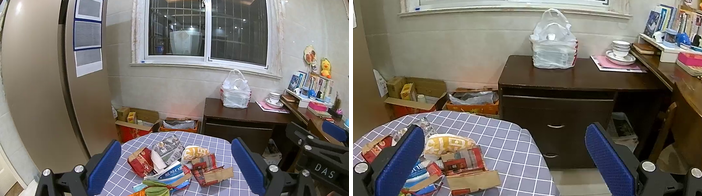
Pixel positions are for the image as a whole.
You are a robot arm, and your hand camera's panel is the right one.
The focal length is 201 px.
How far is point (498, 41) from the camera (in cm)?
128.6
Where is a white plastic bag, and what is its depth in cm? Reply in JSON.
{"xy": [554, 44], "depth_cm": 101.1}
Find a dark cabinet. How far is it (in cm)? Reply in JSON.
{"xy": [559, 102], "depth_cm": 89.5}
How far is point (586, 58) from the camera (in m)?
1.221
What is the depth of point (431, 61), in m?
1.436
